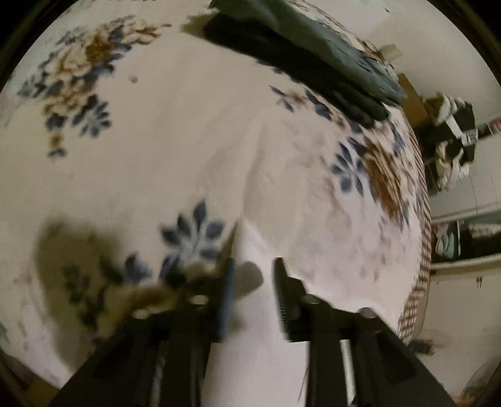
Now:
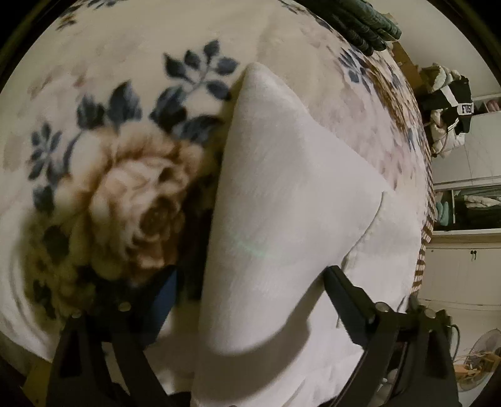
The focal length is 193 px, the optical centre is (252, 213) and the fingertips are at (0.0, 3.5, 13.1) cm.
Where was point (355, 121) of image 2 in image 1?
[338, 243]
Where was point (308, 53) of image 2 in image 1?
[296, 185]
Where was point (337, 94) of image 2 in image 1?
[322, 224]
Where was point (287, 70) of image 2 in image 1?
[271, 218]
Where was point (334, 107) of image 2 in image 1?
[317, 240]
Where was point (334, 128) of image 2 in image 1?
[312, 262]
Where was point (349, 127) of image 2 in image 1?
[329, 254]
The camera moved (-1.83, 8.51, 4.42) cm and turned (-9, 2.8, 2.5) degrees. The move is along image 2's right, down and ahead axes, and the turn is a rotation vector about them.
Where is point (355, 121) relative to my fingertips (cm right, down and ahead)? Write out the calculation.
In image 1: (338, 243)
Lens distortion: too large to triangulate
Depth ≈ 15.2 cm
Right of the camera ≈ 10.0 cm
Down from the camera ≈ -8.9 cm
From the fingertips = (right, down, depth) - fingertips = (10.0, -8.9, 15.2) - (0.0, 3.5, 13.1) = (10.0, -12.4, 2.1) cm
Between the fingers? no
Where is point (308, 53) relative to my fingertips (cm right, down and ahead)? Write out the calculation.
In image 1: (296, 185)
Lens distortion: too large to triangulate
Depth ≈ 12.5 cm
Right of the camera ≈ 5.1 cm
Down from the camera ≈ -14.6 cm
From the fingertips = (right, down, depth) - fingertips = (5.1, -14.6, 12.5) - (0.0, 3.5, 13.1) = (5.1, -18.1, -0.6) cm
Between the fingers? no
